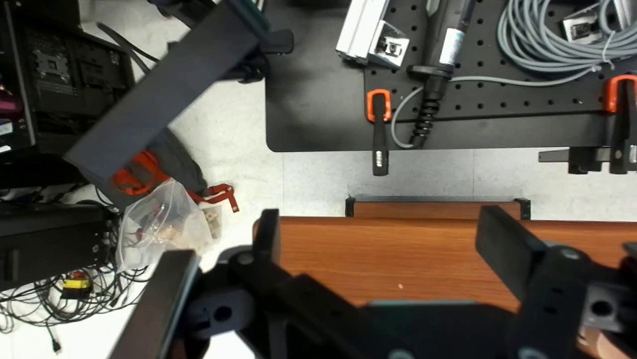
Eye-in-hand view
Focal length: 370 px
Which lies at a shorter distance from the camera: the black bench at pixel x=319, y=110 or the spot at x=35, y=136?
The black bench at pixel x=319, y=110 is nearer.

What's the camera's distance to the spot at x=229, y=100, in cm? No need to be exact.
I'd say 131 centimeters.

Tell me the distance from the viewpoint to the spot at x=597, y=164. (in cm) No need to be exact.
Depth: 46 centimeters.

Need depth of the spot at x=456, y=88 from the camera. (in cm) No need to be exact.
Somewhere near 46 centimeters.

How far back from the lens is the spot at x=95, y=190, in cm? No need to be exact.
The camera is 149 centimeters from the spot at x=95, y=190.

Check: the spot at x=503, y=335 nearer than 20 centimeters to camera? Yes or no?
Yes

